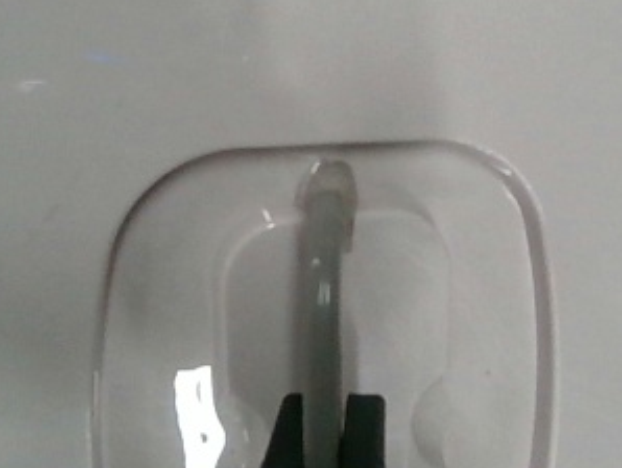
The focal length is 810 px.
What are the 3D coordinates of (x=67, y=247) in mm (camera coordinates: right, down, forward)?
(-42, 2, 145)

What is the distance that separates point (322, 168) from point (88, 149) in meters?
0.04

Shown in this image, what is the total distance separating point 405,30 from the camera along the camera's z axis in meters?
0.15

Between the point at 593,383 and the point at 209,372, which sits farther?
the point at 593,383

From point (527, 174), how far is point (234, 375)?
7.0 cm

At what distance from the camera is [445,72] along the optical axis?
0.15m

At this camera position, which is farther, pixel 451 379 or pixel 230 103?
pixel 451 379

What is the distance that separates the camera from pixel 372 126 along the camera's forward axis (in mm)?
152

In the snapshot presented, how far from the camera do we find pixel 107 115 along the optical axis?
141mm

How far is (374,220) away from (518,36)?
46mm

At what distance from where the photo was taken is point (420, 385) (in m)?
0.17

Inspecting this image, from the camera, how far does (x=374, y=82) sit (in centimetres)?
15.0

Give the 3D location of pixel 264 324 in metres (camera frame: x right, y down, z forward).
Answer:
(-0.008, 0.016, 0.151)

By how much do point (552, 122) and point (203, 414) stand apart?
0.290ft

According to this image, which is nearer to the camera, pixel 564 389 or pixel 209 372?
pixel 209 372

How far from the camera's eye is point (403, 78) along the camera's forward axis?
0.15 metres

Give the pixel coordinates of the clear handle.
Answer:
(326, 281)

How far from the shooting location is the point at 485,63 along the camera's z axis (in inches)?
6.09
